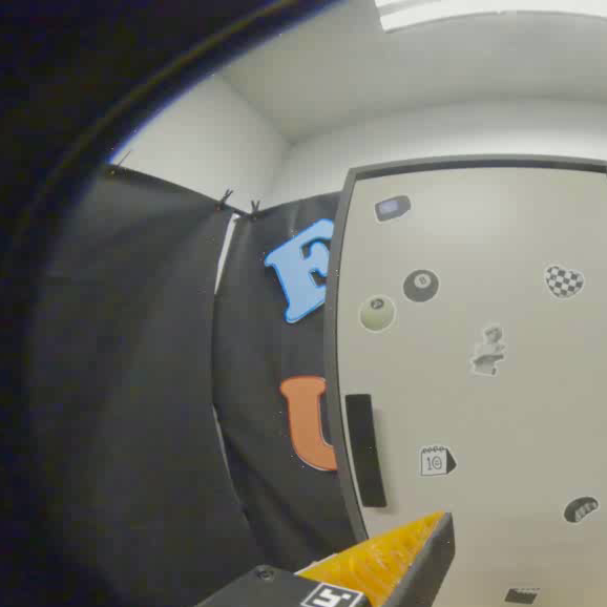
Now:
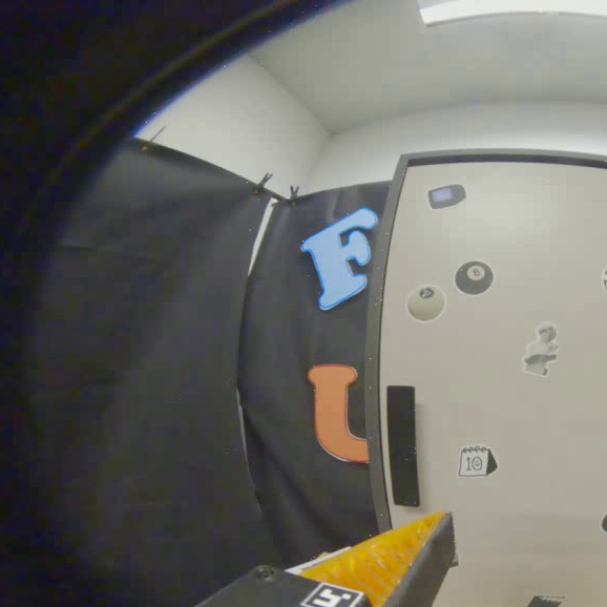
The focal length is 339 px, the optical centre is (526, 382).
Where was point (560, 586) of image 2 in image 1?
[534, 577]
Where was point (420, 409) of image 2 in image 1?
[378, 415]
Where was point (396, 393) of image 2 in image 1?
[354, 401]
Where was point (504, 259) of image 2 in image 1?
[449, 266]
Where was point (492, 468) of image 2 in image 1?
[451, 467]
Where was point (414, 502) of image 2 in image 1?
[381, 503]
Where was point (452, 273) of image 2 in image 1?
[400, 282]
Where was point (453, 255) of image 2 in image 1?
[400, 265]
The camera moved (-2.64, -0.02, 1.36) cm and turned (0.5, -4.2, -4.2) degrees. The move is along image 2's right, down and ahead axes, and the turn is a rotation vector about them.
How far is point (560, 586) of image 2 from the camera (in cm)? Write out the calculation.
Match in image 1: (534, 577)
Lens distortion: too large to triangulate
Depth ≈ 35.3 cm
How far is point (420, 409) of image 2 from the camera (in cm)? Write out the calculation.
Match in image 1: (378, 415)
Lens distortion: too large to triangulate
Depth ≈ 34.6 cm
